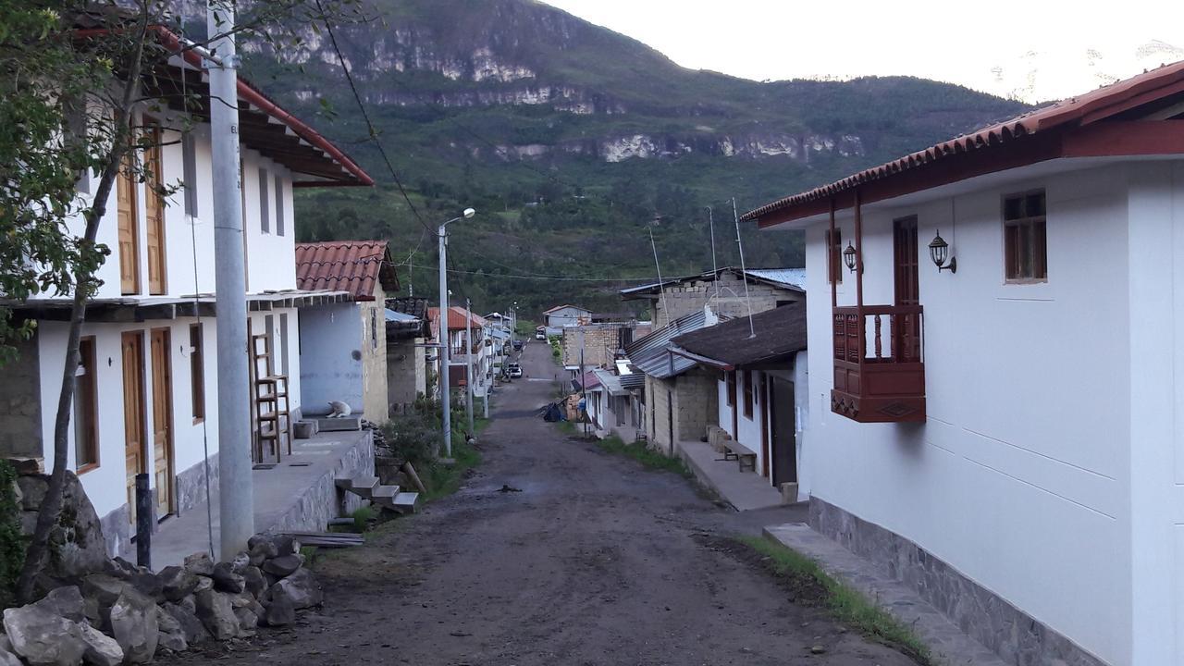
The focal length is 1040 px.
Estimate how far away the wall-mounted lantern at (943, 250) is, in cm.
960.9
